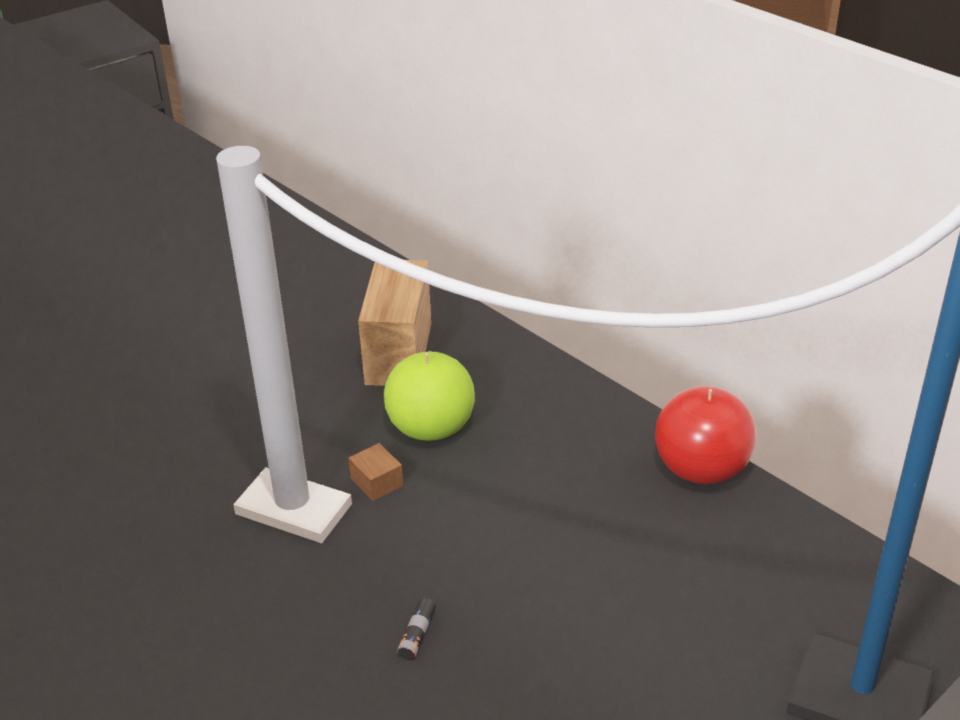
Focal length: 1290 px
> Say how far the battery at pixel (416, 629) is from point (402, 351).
30.9 centimeters
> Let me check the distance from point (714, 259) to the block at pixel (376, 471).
63.6 centimeters
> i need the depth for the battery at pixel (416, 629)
97.1 centimeters
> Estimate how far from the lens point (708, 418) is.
106.1 centimeters
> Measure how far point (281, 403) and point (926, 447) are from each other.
48.1 centimeters
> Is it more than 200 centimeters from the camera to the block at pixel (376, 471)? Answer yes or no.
no
